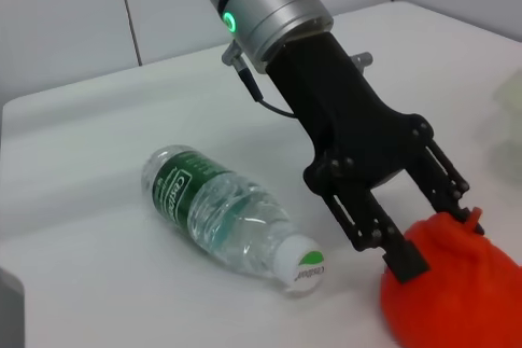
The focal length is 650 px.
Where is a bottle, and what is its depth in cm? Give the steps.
Pixel: (234, 220)
Endpoints: (210, 254), (258, 186)
Apparent size = √((258 - 210)² + (254 - 186)²) = 83 px
Real size ≈ 5.8 cm
Distance = focal length × real size / apparent size = 650 × 5.8 / 83 = 45.4 cm
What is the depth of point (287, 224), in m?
0.430
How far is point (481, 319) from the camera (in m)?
0.341
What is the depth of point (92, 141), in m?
0.723
